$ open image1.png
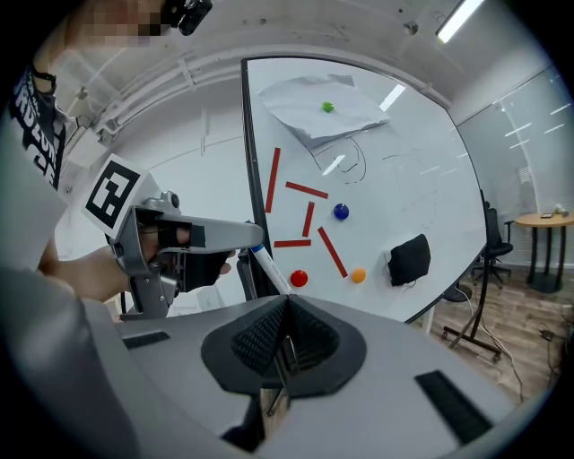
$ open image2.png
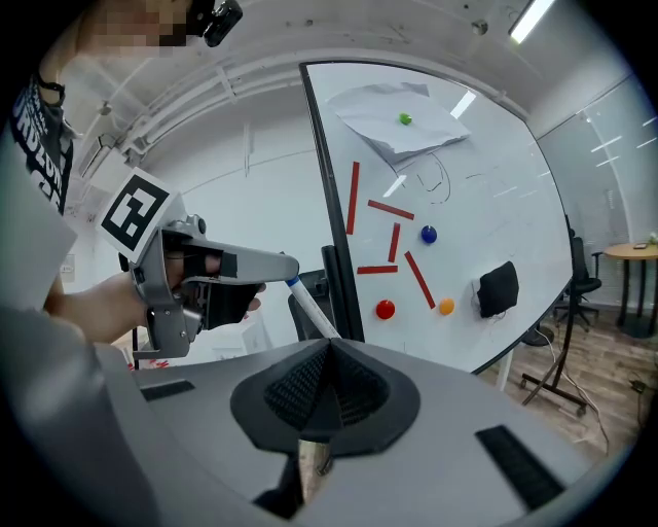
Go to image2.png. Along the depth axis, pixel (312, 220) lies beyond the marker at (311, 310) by 98.8 cm.
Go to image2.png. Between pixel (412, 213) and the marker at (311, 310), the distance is 22.0 cm.
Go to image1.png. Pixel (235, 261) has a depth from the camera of 107.9 cm.
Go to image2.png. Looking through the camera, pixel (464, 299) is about 22.8 cm away.
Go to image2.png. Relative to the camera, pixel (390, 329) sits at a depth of 22.4 cm.
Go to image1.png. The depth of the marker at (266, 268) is 15.7 cm.
